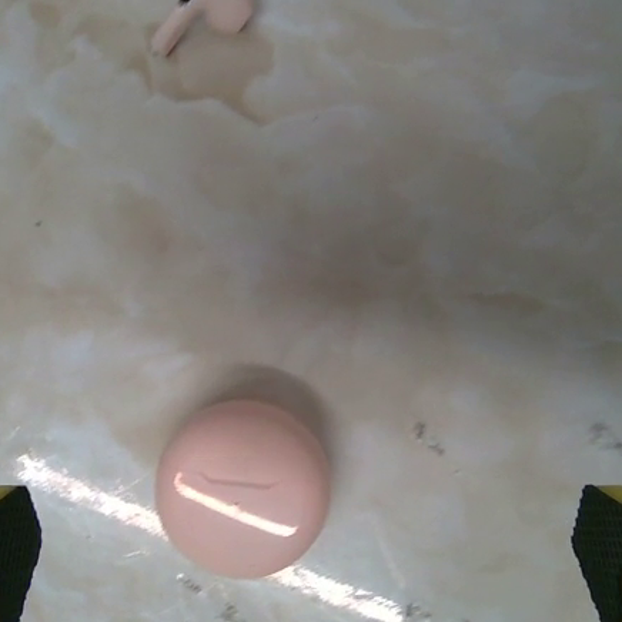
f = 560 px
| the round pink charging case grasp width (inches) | 2.0 |
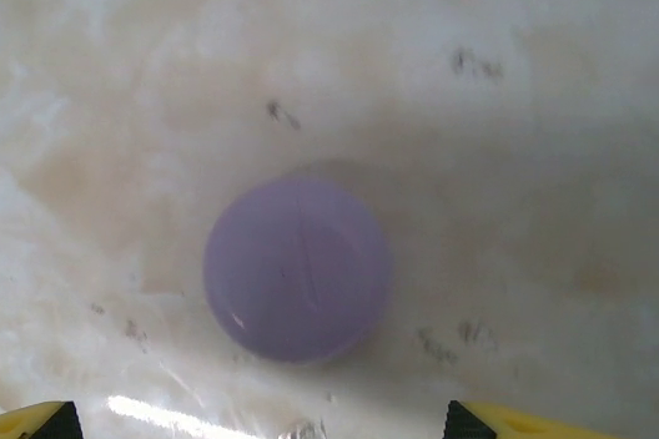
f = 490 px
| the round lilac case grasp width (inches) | 2.0 |
